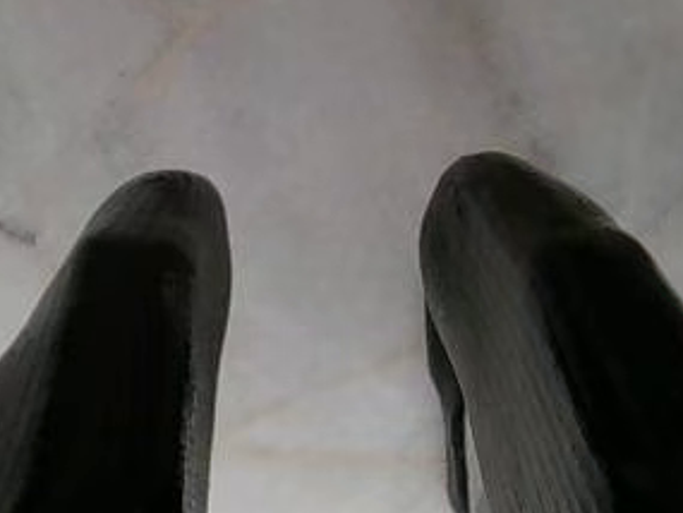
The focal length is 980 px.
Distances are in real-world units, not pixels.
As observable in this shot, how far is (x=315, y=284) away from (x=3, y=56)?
269 millimetres

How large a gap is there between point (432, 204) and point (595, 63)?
592mm

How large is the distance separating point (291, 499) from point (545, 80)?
1.068 feet

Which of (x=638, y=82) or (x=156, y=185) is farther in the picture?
(x=638, y=82)

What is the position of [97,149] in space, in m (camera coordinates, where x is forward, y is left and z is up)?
(0.667, 0.169, 0.073)

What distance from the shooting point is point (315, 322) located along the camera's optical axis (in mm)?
669

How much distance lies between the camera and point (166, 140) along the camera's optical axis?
66.5cm

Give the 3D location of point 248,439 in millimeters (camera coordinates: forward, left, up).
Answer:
(674, 63, -121)

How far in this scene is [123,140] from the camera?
66.6cm

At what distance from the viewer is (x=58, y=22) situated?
66.2 centimetres

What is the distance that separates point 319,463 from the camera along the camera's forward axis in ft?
2.209

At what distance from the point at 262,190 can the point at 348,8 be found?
0.137 m

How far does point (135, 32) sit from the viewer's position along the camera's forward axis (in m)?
0.661

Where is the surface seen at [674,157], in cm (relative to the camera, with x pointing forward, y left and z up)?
(66.6, -21.8, 6.7)

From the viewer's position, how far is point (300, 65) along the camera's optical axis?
0.661m

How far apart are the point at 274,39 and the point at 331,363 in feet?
0.724

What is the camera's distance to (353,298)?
668 millimetres

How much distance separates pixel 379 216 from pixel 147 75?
18.6cm

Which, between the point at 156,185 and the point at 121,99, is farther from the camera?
the point at 121,99

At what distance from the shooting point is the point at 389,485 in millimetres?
673
